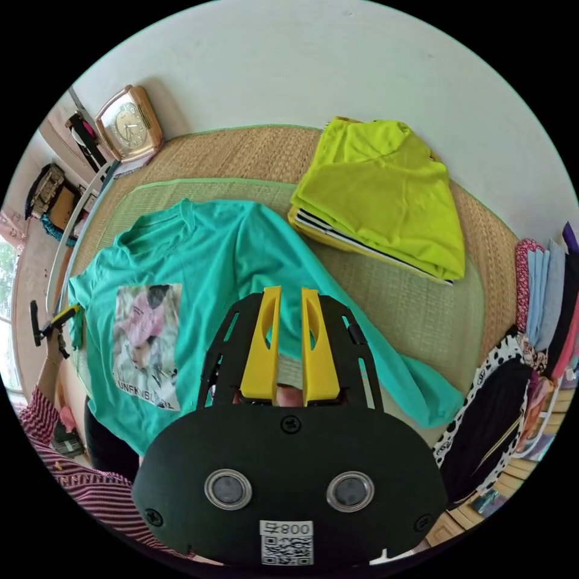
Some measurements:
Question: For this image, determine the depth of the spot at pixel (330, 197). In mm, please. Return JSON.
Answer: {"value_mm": 200}

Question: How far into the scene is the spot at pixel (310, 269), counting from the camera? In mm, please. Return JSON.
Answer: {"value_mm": 262}

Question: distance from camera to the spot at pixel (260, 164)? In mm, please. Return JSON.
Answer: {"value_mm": 328}

